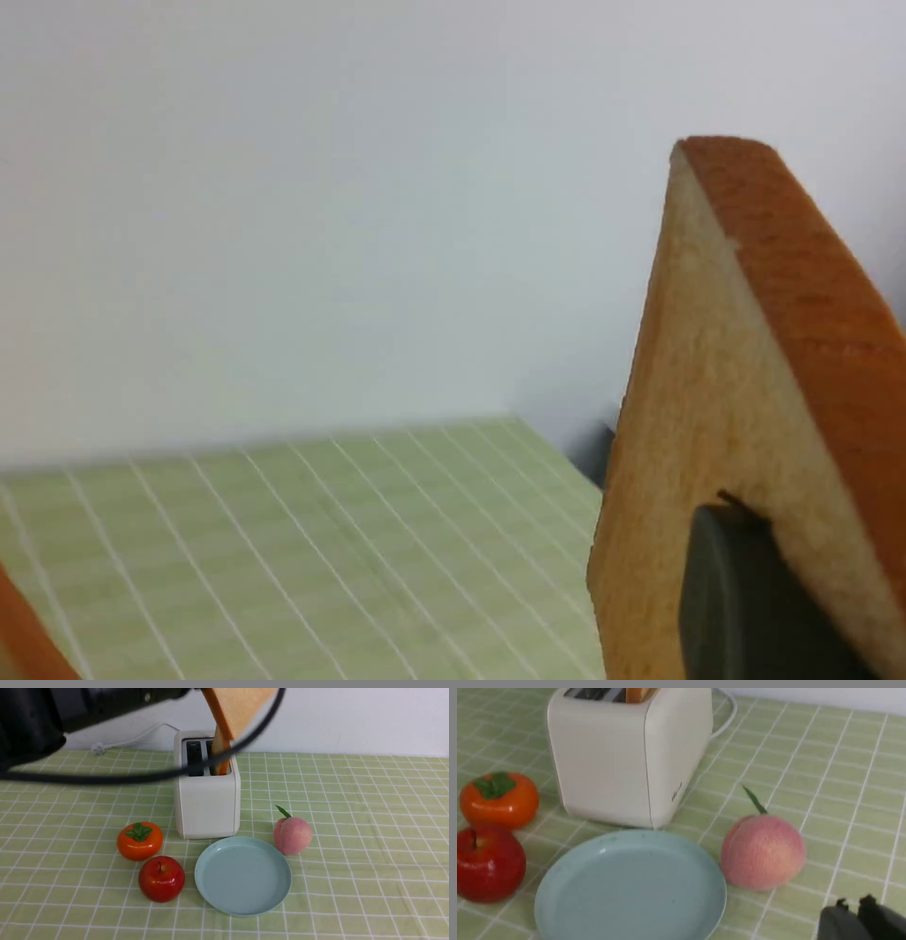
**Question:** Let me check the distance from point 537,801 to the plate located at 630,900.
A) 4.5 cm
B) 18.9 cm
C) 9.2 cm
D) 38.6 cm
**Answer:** B)

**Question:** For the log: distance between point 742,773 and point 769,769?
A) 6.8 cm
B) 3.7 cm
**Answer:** B)

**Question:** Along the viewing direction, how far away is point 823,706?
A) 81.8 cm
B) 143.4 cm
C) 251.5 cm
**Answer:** A)

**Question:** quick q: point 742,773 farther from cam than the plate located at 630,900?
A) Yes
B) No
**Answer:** A)

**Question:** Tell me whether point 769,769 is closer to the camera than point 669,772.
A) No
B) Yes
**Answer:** A)

